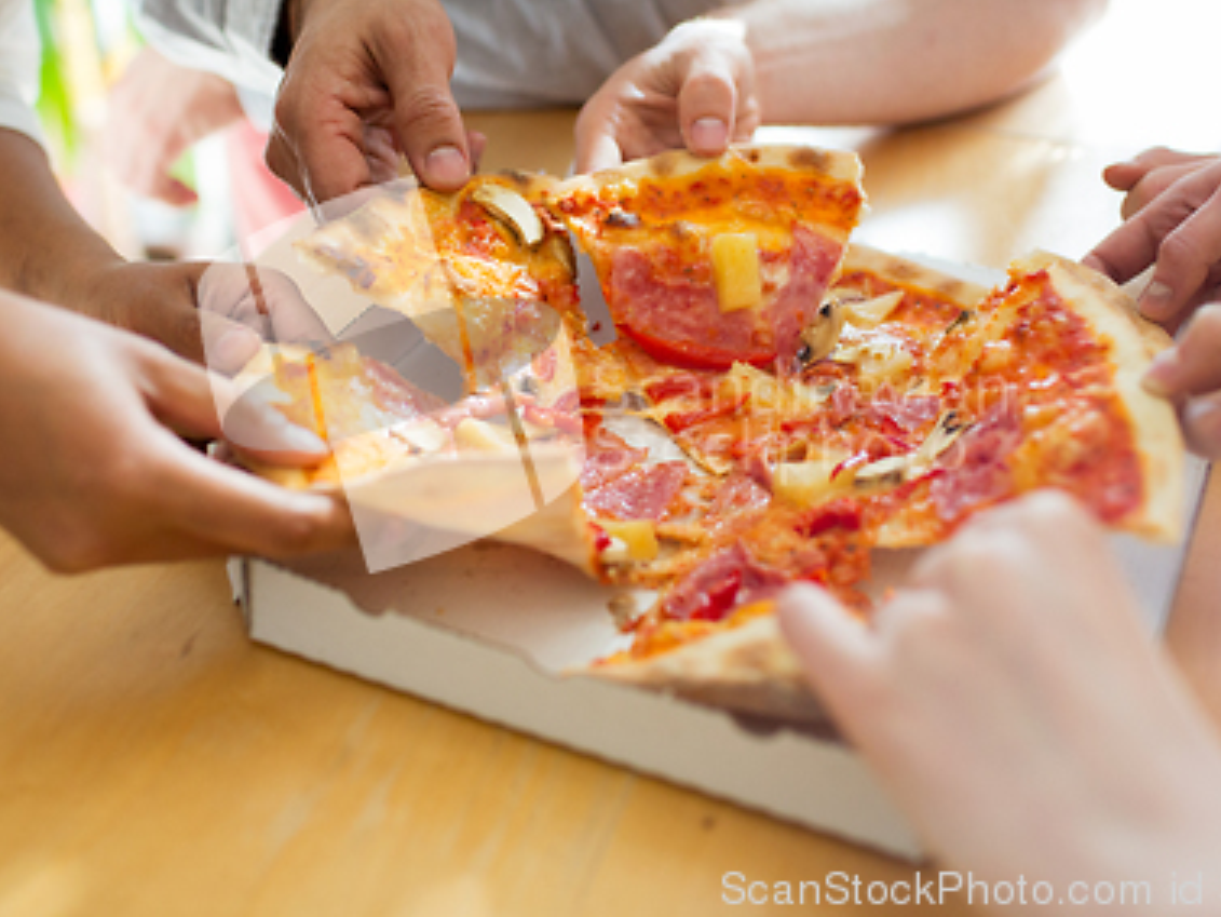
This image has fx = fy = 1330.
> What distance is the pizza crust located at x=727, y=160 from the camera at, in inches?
20.3 inches
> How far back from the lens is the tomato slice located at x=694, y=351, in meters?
0.485 meters
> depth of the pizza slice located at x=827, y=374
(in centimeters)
47.0 centimeters
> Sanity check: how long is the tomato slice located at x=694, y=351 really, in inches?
2.3 inches
